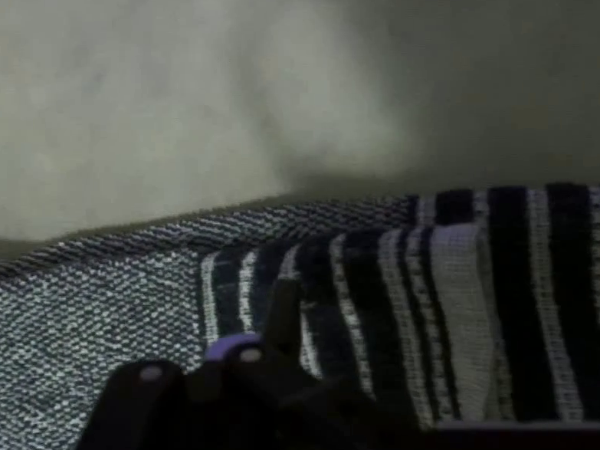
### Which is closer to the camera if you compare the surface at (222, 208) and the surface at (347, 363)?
I'd say the surface at (347, 363).

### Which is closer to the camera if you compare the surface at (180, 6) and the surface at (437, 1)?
I'd say the surface at (437, 1).

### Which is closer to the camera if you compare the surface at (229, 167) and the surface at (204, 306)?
I'd say the surface at (204, 306).

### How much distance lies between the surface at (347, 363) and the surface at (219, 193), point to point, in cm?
That's roughly 10.5 centimetres.

